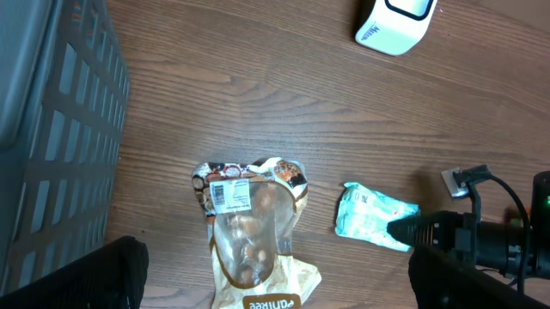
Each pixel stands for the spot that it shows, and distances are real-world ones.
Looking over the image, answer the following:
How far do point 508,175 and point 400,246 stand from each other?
0.271 metres

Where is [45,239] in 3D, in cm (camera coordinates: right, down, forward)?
(-12.5, 4.5, 14.8)

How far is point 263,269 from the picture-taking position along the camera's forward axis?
0.375 m

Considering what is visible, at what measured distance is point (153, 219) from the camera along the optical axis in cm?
34.5

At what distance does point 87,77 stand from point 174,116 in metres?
0.184

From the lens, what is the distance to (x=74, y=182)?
0.182 metres

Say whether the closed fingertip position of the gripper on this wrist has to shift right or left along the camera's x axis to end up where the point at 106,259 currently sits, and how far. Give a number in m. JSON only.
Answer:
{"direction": "left", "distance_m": 0.046}

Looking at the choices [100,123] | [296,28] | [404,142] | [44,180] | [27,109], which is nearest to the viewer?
[27,109]

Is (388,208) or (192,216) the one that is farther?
(388,208)

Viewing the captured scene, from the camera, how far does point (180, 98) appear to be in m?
0.363

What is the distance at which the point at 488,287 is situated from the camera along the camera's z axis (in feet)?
0.212

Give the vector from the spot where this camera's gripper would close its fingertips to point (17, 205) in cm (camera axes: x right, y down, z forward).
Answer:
(-10.7, -1.3, 2.0)

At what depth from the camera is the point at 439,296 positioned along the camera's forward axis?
0.081 meters

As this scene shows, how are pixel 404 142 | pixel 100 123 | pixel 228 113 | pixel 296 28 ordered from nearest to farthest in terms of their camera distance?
pixel 100 123, pixel 228 113, pixel 296 28, pixel 404 142

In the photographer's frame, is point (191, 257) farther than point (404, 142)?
No

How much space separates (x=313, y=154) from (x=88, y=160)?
0.904 feet

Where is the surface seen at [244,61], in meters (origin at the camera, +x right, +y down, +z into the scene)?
(-0.045, -0.131, 0.389)

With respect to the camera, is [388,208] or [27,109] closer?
[27,109]

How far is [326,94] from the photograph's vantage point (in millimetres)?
417

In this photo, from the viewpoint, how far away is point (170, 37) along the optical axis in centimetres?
36.6

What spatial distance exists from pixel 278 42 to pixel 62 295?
39.7 cm

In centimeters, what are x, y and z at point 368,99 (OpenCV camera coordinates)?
(14.2, -8.6, 43.4)

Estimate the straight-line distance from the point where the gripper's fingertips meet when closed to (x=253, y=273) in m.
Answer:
0.303

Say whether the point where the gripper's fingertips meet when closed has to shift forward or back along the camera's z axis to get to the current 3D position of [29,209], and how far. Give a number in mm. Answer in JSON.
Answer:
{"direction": "forward", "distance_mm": 31}

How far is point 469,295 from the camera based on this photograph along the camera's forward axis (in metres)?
0.068

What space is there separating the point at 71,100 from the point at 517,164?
65.7cm

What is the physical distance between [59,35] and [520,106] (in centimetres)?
67.9
